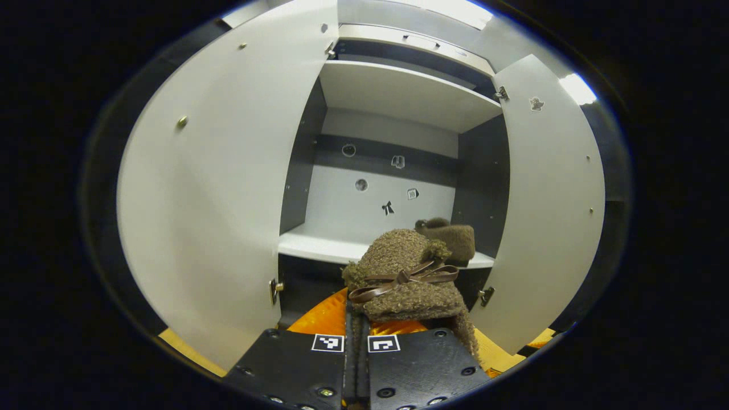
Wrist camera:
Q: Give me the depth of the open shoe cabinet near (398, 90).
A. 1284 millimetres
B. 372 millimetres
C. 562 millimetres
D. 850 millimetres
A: B
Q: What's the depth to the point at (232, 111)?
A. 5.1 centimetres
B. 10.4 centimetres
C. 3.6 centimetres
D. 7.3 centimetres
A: B
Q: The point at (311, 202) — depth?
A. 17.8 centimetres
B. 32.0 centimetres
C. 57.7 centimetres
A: C
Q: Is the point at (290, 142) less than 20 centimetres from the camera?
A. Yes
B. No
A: B
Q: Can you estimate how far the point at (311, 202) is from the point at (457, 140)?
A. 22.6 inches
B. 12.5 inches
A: A
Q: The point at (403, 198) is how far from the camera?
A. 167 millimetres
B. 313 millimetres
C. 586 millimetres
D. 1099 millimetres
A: C
